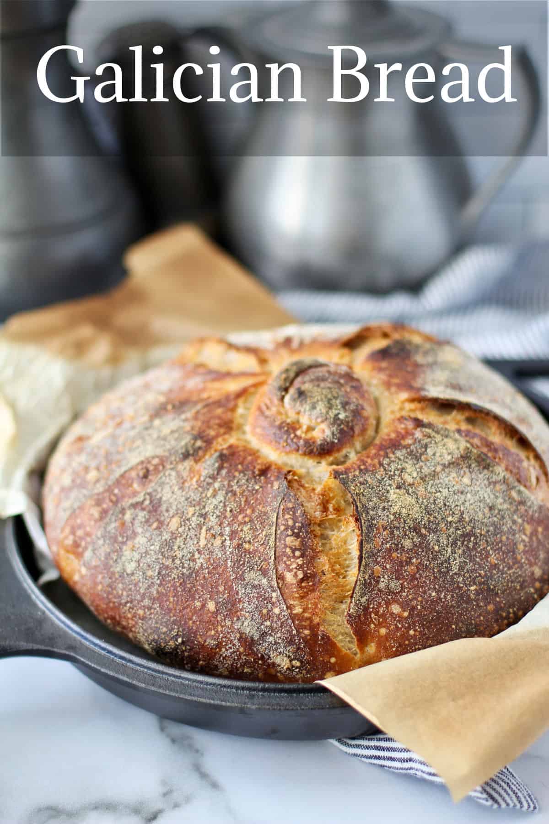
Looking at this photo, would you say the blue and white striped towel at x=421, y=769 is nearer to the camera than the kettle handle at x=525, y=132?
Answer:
Yes
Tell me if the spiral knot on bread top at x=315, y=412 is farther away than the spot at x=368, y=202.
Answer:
No
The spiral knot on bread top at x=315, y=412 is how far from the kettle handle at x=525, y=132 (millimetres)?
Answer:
Roughly 406mm
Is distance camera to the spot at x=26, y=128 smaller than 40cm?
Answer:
No
